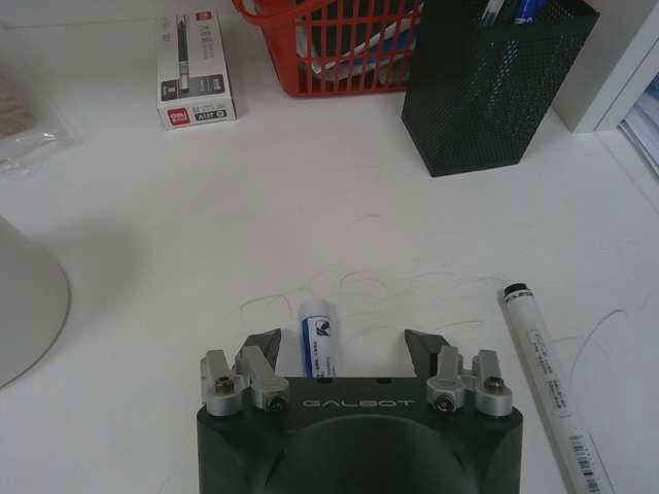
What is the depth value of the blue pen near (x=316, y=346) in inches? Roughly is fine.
8 inches

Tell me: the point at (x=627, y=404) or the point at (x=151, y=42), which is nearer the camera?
the point at (x=627, y=404)

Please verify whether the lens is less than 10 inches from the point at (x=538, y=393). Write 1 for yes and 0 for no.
1

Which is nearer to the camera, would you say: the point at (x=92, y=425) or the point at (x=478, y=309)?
the point at (x=92, y=425)

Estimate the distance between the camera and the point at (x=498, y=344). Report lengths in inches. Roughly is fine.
9 inches

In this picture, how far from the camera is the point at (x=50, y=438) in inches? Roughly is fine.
8 inches

